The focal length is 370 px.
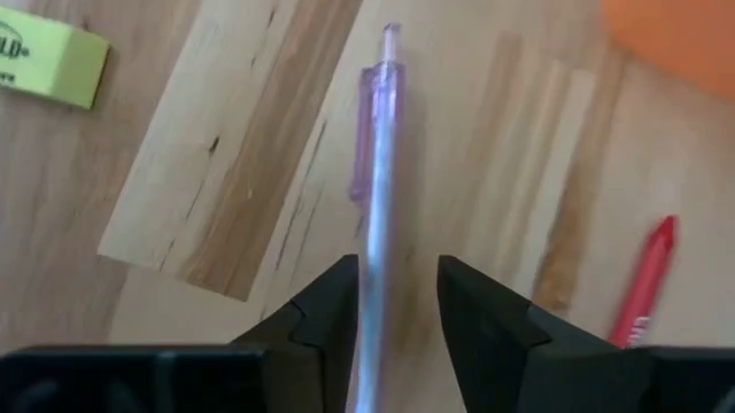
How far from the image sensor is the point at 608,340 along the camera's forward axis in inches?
5.12

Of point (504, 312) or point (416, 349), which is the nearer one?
point (504, 312)

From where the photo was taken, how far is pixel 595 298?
0.425 ft

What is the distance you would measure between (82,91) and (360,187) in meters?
0.083

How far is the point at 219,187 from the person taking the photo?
0.110 metres

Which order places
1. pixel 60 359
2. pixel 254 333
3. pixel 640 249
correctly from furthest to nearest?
pixel 640 249
pixel 254 333
pixel 60 359

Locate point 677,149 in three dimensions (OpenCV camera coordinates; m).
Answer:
(0.113, -0.022, 0.135)

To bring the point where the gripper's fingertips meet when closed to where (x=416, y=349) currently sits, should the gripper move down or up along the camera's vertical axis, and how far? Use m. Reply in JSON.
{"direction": "down", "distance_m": 0.026}

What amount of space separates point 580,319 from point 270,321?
11.2 centimetres

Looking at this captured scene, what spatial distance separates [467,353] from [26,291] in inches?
4.64

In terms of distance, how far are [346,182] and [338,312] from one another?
54 mm

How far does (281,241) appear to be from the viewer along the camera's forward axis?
11.3 centimetres

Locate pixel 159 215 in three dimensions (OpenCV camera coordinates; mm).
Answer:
(-61, 2, 107)

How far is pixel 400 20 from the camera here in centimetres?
11.9

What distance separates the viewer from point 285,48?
113 millimetres

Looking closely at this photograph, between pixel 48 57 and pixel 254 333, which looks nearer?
pixel 254 333

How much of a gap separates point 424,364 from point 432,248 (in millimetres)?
37

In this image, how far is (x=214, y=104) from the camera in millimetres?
109

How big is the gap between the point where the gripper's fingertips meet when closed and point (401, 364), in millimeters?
31

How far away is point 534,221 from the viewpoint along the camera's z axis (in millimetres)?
126

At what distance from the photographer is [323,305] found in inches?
2.84

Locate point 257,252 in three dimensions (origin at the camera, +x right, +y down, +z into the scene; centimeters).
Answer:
(-3.4, 1.3, 11.1)

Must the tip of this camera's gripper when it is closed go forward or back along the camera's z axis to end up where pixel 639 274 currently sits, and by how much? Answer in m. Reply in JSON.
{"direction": "forward", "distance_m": 0.022}

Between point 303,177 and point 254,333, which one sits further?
point 303,177

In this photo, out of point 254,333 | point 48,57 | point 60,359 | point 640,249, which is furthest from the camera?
point 640,249

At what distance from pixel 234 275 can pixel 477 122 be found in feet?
0.298

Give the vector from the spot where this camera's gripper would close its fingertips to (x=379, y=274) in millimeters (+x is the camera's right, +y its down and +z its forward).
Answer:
(-7, 1, 4)
